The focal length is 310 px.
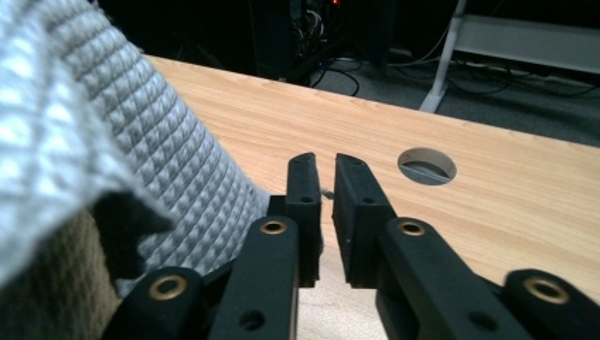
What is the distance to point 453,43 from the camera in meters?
1.27

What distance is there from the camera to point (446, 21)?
1548 mm

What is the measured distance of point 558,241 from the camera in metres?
0.21

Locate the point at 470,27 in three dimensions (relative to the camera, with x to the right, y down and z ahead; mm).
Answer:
(692, -575, 1235)

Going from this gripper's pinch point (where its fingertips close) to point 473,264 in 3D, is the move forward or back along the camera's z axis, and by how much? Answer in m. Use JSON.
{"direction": "forward", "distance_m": 0.093}

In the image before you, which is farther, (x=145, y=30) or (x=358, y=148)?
(x=145, y=30)

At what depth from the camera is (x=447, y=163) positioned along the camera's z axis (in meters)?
0.28

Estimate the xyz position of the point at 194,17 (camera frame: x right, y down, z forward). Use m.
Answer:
(-0.451, -0.653, 1.315)

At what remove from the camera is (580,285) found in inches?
7.51

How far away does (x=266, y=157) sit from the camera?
11.63 inches

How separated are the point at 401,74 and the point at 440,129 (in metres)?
1.50

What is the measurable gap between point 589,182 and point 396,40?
5.668 ft

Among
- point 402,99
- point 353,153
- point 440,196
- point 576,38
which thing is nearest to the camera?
point 440,196

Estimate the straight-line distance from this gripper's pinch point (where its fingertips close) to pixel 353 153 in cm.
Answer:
18.6

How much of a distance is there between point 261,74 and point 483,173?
1503 millimetres

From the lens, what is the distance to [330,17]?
1.72 metres

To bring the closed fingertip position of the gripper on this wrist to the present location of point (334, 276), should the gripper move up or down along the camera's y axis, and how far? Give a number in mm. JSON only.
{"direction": "down", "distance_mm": 65}

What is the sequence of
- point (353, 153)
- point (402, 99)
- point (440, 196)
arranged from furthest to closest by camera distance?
point (402, 99) > point (353, 153) > point (440, 196)

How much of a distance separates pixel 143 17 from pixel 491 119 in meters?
1.51

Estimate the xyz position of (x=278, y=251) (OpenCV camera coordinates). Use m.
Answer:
(-0.004, 0.017, 0.064)

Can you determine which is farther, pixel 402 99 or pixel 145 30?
pixel 402 99

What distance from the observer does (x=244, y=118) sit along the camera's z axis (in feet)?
1.14

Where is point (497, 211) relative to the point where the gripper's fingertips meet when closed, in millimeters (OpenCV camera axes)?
(143, 26, 122)

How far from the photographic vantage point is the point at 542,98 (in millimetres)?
1428

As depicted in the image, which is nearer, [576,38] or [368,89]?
[576,38]

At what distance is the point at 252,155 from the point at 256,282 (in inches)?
9.83

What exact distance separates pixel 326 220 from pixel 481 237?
11.2cm
